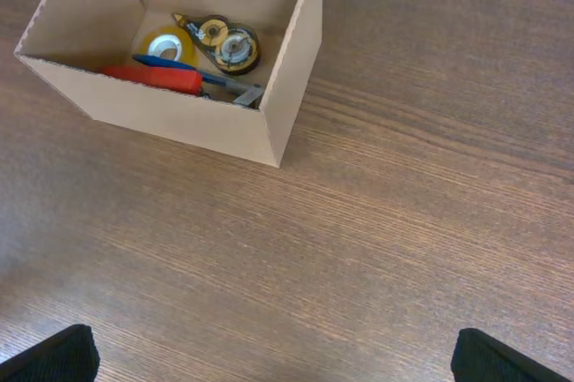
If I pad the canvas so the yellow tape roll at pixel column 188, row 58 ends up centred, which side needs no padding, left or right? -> Right
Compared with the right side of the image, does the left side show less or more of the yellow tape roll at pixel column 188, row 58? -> More
